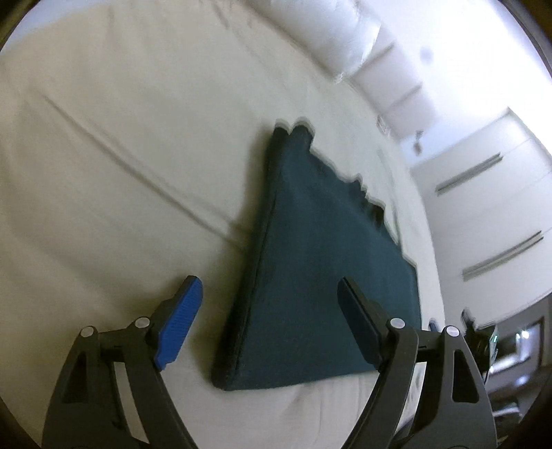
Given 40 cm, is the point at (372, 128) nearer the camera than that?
no

